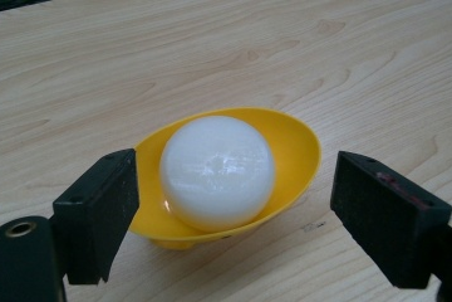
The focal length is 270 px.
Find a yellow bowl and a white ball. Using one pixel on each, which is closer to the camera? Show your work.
Yellow bowl: pixel (290, 137), depth ≈ 17.8 cm
White ball: pixel (216, 160), depth ≈ 14.7 cm
Depths: 14.7 < 17.8
Closer: white ball
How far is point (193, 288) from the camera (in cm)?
17.4
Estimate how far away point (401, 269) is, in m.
0.068
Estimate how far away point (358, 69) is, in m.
0.276
